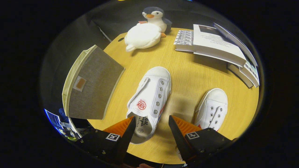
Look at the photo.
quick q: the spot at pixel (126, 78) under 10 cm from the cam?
no
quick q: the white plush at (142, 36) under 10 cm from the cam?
no
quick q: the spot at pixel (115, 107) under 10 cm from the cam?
no
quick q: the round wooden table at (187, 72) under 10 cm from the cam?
no
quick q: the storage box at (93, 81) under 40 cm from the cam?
yes
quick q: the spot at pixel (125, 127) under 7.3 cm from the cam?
no
